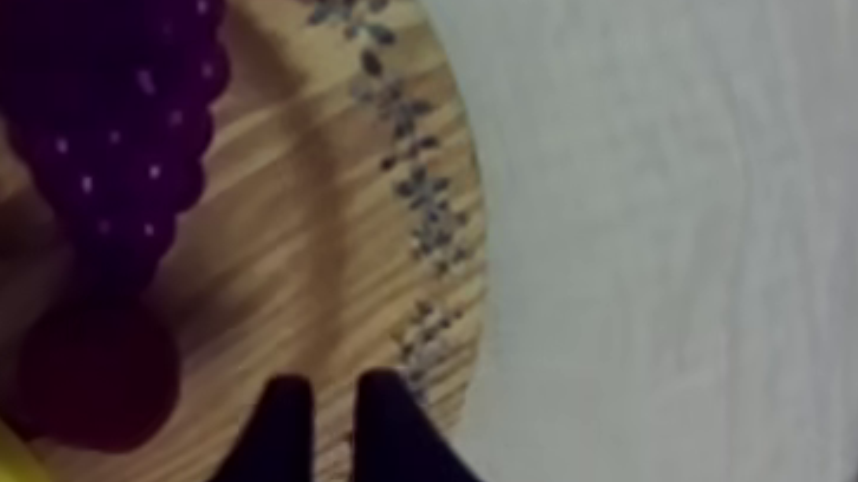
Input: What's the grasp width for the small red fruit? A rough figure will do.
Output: For the small red fruit, the width is 6 cm.
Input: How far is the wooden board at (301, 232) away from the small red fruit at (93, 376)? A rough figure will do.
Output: As the crow flies, the wooden board to the small red fruit is 8 cm.
